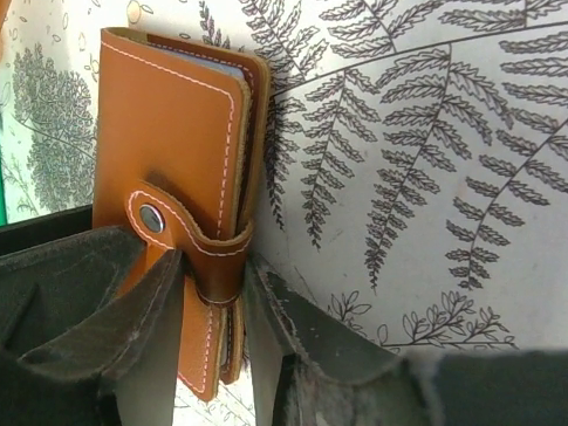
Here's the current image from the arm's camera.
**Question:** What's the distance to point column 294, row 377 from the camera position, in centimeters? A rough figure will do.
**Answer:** 7 centimeters

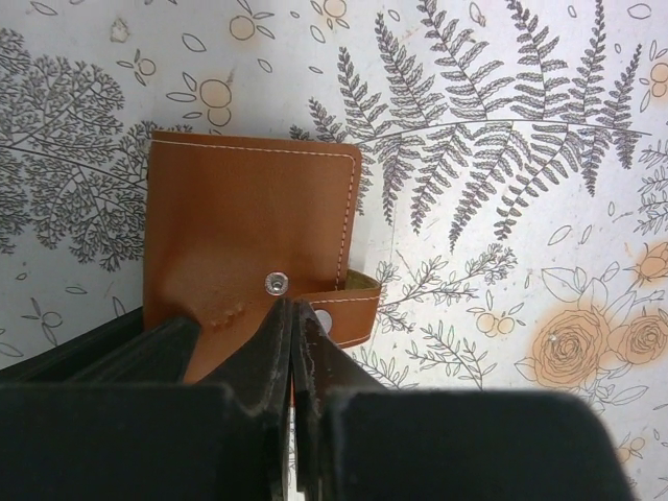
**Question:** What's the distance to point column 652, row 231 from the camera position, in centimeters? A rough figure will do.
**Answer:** 22 centimeters

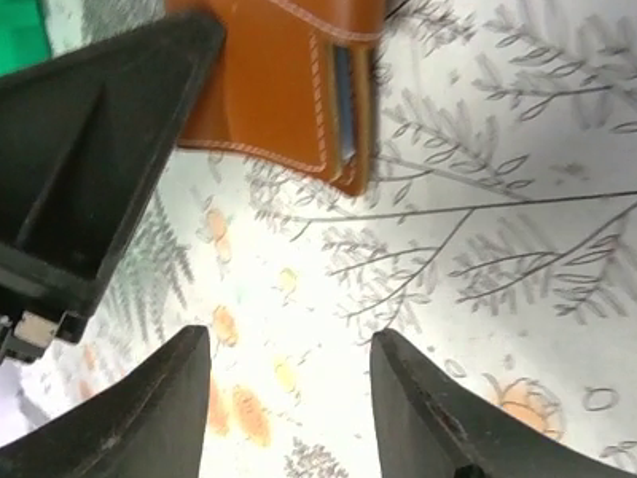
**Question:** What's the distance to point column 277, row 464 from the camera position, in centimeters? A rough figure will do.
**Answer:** 27 centimeters

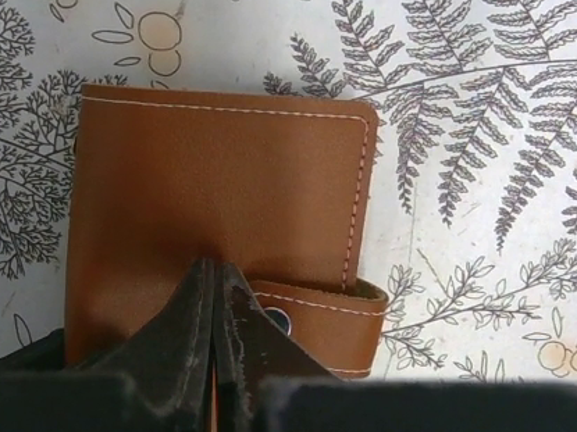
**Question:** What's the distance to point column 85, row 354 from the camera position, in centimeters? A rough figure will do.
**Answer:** 15 centimeters

